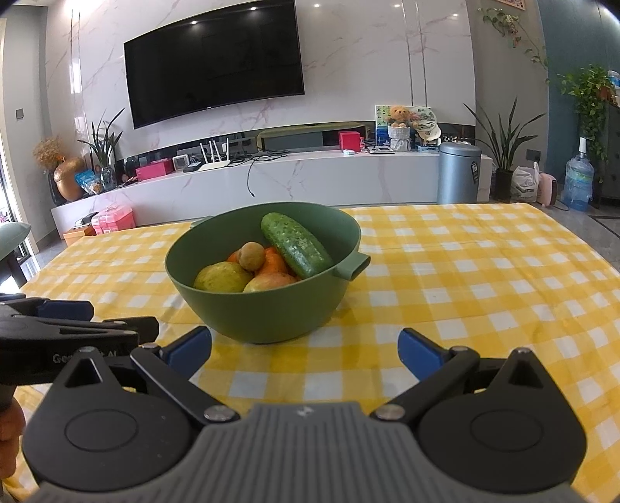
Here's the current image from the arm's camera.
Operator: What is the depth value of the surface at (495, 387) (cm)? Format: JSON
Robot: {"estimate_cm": 5.9}
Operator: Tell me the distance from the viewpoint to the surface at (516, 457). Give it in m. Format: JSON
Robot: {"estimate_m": 0.034}
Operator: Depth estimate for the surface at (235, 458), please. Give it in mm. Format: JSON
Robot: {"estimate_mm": 42}
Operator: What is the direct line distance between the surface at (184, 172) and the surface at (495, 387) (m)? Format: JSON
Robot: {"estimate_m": 1.990}
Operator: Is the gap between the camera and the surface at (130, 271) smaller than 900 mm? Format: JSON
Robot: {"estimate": true}
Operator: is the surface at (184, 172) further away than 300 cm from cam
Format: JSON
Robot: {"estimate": false}
